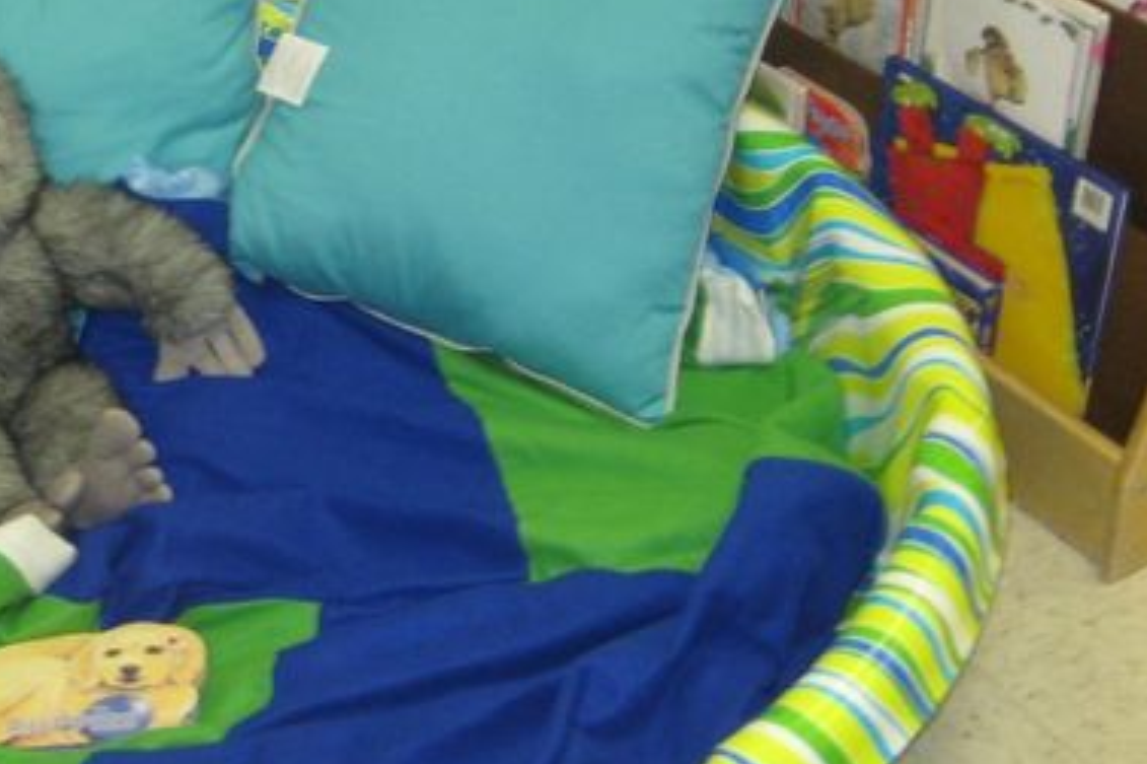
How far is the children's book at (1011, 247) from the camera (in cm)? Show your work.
Opposite edges: (887, 63), (1085, 412)
Real span ≈ 31.7 cm
Span in the image = sqrt((1085 - 887)^2 + (412 - 63)^2) = 401 px
Focal length ≈ 2230 px
Distance from the camera = focal length * real span / span in the image = 2230 * 31.7 / 401 = 176.3 cm
